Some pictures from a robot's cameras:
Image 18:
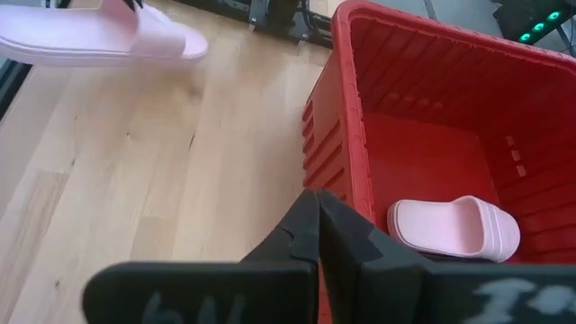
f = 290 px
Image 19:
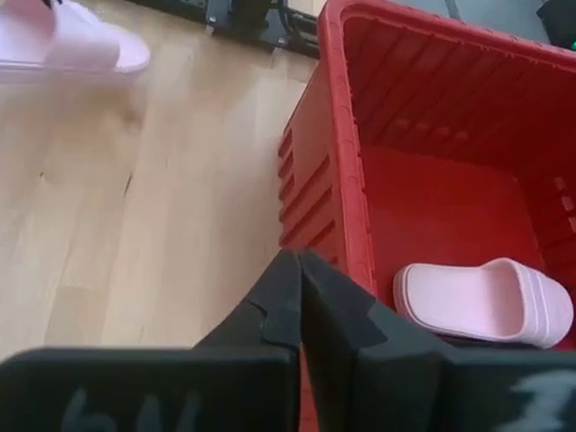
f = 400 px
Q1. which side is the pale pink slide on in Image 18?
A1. Right.

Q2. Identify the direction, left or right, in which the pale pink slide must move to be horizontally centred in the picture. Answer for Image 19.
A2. Left.

